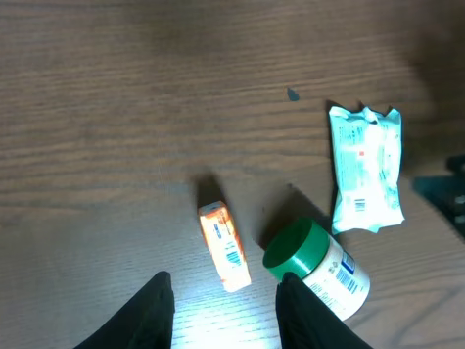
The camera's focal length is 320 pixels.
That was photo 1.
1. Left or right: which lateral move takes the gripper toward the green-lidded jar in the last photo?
Right
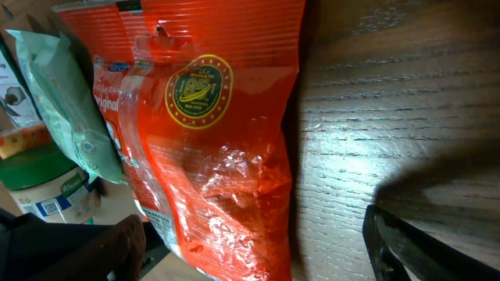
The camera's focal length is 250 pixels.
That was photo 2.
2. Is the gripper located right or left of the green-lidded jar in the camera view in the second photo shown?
Right
